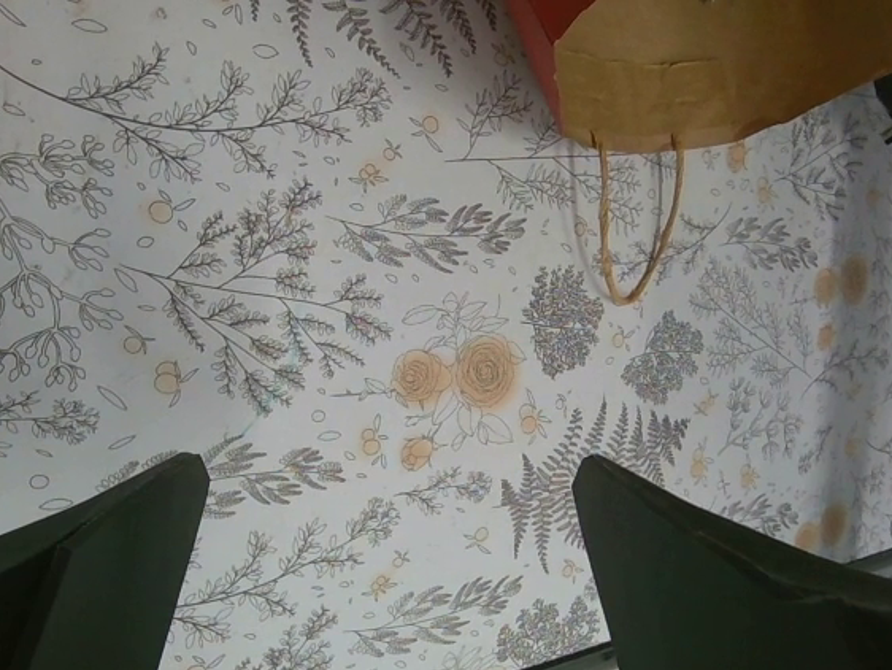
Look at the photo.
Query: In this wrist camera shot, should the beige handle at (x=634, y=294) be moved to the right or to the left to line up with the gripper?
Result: left
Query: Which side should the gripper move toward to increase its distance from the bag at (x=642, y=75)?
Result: left
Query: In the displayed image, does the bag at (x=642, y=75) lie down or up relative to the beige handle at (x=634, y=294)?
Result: up
